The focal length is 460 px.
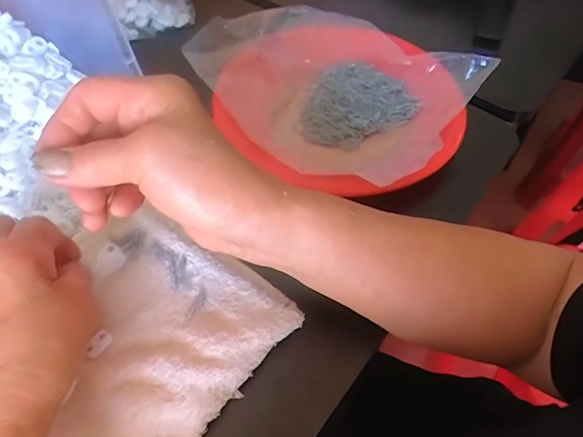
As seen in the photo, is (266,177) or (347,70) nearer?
(266,177)

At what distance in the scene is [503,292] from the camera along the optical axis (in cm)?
28.0

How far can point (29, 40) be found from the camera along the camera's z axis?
0.416 meters

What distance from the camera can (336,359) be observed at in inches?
11.96

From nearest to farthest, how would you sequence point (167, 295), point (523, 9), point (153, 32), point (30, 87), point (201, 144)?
point (201, 144) → point (167, 295) → point (30, 87) → point (153, 32) → point (523, 9)

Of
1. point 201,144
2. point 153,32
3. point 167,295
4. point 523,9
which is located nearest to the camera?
point 201,144

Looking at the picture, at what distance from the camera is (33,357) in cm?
22.2

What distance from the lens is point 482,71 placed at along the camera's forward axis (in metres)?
0.436

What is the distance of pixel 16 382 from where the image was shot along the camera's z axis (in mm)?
215

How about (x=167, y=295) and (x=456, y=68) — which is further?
(x=456, y=68)

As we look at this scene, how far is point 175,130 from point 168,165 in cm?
1.8

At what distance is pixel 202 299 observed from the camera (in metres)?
0.319

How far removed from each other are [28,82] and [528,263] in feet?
1.360

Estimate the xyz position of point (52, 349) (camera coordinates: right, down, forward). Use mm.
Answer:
(-118, 65, 229)

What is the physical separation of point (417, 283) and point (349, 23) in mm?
348

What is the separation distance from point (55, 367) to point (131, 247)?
0.414ft

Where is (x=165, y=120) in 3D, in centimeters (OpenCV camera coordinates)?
(-6.2, -4.8, 22.9)

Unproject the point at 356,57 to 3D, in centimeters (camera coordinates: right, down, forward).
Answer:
(7.1, -17.3, 49.5)

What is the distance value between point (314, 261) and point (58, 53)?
32.2 cm

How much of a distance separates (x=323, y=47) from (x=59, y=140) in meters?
0.328

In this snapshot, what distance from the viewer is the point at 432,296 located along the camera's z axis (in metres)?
0.275

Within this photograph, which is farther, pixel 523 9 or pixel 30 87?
pixel 523 9

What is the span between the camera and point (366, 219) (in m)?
0.275
